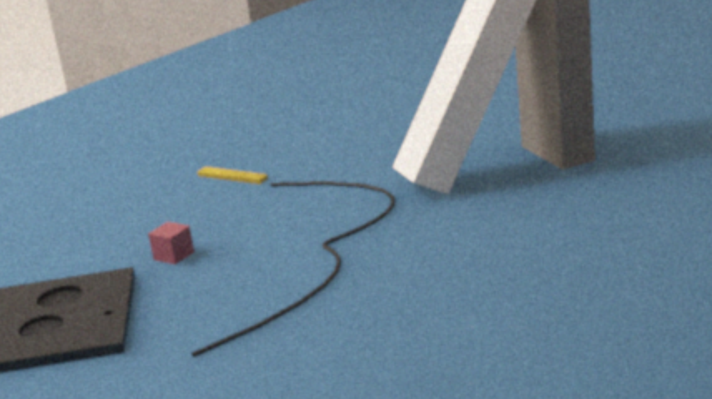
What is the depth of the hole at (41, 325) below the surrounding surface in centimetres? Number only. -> 0.4
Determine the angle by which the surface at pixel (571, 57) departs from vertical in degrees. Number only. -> 0
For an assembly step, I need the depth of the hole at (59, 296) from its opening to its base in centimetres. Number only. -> 0.5
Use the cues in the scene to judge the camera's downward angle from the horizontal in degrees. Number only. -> 24
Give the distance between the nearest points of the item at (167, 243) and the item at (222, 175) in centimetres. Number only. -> 13.4
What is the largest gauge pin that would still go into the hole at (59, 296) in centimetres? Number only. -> 3.5
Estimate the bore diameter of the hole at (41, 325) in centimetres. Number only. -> 3.3
